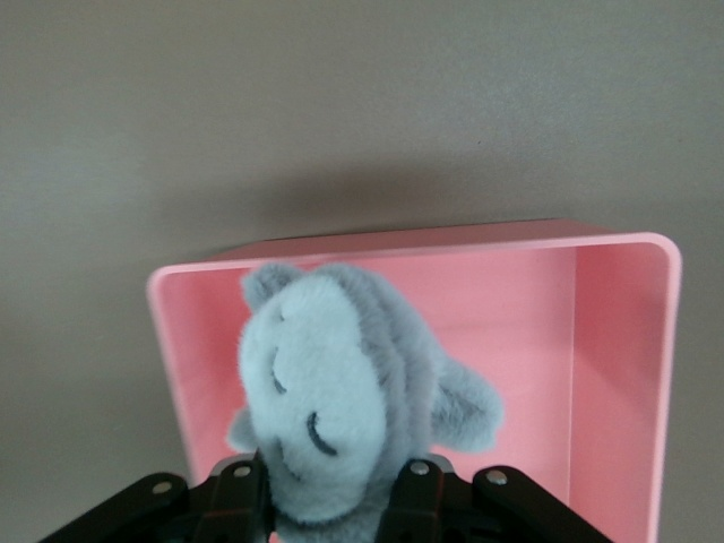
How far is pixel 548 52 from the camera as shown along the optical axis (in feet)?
0.82

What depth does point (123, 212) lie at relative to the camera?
1.038ft

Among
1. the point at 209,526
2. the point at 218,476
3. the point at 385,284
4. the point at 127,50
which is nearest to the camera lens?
the point at 209,526

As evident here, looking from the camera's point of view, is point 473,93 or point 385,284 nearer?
point 385,284

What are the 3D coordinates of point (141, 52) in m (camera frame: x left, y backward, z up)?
(0.146, -0.284, 0.144)

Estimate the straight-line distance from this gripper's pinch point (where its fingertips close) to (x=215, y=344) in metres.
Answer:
0.13

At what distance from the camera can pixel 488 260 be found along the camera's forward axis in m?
0.29

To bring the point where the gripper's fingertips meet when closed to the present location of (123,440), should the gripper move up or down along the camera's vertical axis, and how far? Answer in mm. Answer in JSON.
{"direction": "down", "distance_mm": 85}

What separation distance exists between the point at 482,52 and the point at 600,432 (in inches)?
9.41

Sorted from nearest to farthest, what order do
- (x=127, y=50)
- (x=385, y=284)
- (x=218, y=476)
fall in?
1. (x=218, y=476)
2. (x=385, y=284)
3. (x=127, y=50)

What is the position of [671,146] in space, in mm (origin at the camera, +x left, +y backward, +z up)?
(-180, -255, 75)

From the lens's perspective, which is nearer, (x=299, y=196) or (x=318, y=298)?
(x=318, y=298)

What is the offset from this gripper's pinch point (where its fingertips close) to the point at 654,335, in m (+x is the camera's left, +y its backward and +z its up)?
(-0.143, -0.034, 0.031)

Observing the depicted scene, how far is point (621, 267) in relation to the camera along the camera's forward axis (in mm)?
220

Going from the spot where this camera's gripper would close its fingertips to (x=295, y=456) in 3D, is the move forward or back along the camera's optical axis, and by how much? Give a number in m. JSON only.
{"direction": "back", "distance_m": 0.051}

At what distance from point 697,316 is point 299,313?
27.9 centimetres

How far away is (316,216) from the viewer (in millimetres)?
296

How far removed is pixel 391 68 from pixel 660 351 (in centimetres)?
20.9

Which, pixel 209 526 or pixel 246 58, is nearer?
pixel 209 526

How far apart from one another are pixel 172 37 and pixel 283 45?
0.07m

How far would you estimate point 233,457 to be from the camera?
126mm

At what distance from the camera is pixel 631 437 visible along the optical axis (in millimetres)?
226

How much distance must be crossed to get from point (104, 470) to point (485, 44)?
453 mm

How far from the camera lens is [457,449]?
140 mm

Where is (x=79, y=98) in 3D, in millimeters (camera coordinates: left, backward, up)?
(196, -298, 120)

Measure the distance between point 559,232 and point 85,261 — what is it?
331mm

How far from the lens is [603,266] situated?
0.24m
